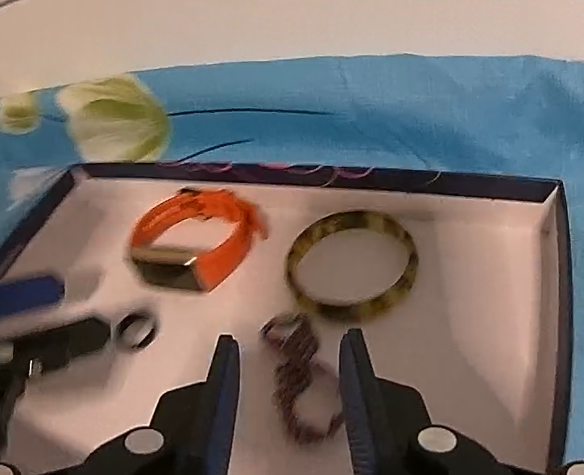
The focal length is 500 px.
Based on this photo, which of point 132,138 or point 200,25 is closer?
point 200,25

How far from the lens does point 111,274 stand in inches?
10.54

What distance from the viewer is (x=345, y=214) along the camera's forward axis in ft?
0.80

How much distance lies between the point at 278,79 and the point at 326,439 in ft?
0.73

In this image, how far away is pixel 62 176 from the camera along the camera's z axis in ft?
1.00

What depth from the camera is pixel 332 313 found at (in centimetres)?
20.9

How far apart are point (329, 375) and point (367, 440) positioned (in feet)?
0.36

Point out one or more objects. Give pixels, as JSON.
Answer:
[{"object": "beaded bracelet", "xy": [296, 388]}]

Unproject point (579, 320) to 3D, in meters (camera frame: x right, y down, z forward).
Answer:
(0.120, 0.035, 0.180)

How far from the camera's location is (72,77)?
39.8 centimetres

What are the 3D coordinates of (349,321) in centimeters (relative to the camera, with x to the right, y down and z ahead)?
(2.4, 3.6, 20.9)

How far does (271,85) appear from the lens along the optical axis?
0.31 metres

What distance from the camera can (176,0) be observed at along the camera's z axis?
30.9 cm

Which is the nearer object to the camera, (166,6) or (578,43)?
(578,43)

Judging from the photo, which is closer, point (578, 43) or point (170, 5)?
point (578, 43)

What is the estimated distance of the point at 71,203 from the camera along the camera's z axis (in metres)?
0.31

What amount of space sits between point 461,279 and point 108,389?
0.17m

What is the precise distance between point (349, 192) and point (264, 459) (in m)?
0.13
